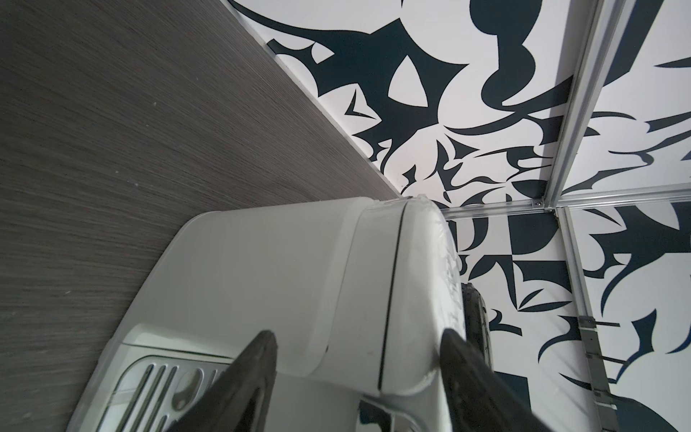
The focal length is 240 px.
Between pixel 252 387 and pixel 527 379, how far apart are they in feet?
3.00

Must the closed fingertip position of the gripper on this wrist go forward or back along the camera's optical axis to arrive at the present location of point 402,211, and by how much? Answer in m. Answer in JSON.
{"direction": "forward", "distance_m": 0.034}

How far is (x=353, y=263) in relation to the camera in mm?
124

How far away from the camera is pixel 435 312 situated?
0.333ft

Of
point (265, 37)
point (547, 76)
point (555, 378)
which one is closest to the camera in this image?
point (265, 37)

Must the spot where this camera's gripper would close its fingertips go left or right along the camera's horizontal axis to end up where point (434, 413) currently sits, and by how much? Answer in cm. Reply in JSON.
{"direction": "right", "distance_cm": 2.9}

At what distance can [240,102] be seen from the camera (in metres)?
0.30

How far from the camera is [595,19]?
292 millimetres

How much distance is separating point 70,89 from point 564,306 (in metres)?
1.03

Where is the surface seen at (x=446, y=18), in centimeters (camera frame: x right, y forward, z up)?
(12.7, 32.5, 23.9)

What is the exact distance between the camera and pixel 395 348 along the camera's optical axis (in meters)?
0.10

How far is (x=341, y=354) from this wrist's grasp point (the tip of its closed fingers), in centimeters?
1.2

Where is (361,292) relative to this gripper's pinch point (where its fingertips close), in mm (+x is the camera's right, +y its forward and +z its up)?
(4, 18, 14)

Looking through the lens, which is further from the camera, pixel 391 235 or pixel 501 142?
pixel 501 142

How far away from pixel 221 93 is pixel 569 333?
96.9 centimetres

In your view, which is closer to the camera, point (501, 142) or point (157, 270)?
point (157, 270)

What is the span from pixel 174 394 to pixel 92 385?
5.4cm

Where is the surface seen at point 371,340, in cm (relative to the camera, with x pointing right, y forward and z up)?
(0.8, 10.0, -5.1)

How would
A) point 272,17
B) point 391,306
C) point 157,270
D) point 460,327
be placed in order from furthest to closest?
1. point 272,17
2. point 157,270
3. point 460,327
4. point 391,306

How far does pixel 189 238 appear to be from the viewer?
0.21 m

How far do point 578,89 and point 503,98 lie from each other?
0.10m

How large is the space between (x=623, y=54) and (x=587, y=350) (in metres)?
0.67

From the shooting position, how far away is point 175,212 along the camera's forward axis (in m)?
0.23

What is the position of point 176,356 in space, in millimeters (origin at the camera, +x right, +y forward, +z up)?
(-144, 198, -114)

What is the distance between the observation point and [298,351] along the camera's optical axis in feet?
0.36

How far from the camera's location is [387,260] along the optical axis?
0.12m

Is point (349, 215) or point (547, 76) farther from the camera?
point (547, 76)
